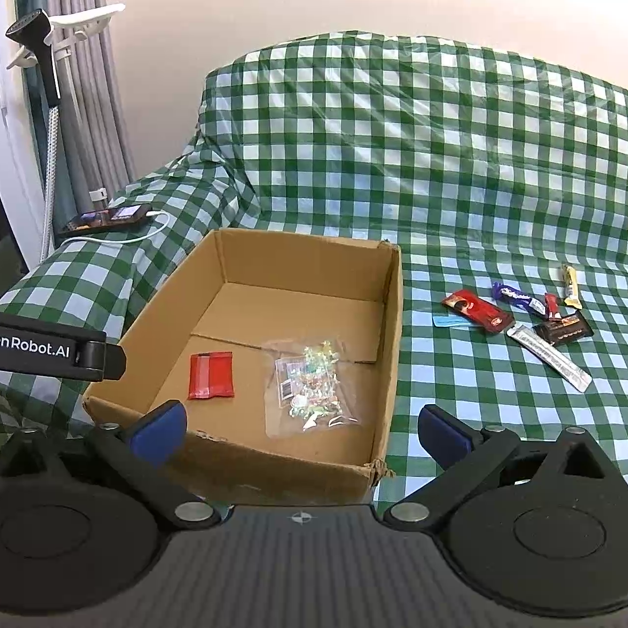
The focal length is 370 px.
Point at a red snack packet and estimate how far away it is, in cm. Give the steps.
Location: (211, 374)
Edges: (189, 377), (232, 374)
Size in the image = sqrt((232 - 189)^2 + (377 - 374)^2) = 43 px
True size: about 5.5 cm
Distance = focal length * true size / size in the image = 370 * 5.5 / 43 = 47.3 cm
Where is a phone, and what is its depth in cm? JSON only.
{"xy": [108, 219], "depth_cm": 52.1}
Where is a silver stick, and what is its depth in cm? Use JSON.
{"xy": [549, 356], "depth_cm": 47.7}
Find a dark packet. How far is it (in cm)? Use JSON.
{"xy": [564, 329], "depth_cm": 50.7}
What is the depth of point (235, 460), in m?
0.286
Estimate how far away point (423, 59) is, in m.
0.575
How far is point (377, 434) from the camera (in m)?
0.330
